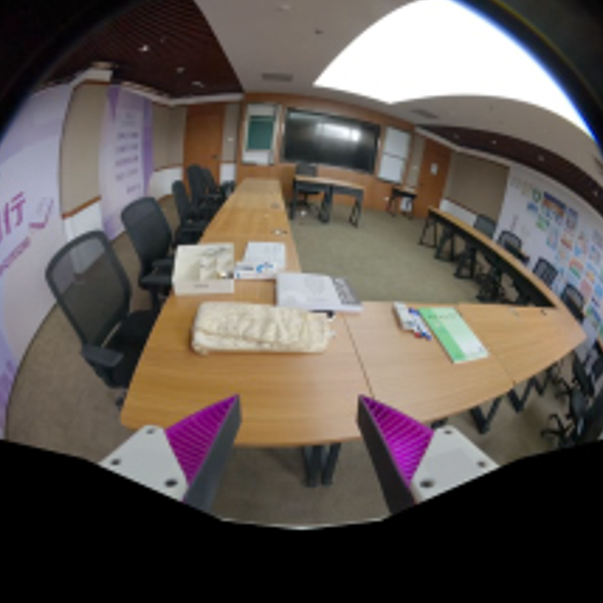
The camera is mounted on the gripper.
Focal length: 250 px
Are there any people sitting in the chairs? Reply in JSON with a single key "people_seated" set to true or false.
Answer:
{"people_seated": false}
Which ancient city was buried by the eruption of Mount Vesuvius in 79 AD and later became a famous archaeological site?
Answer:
Pompeii was buried by the eruption of Mount Vesuvius in 79 AD.
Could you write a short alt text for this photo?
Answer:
A fisheye view of a meeting room with wooden tables, black mesh chairs and a gripper's two jaws in the foreground.
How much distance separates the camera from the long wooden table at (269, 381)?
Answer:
Somewhere near 1.8 ft.
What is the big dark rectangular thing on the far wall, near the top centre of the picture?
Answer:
It is a large black display screen.
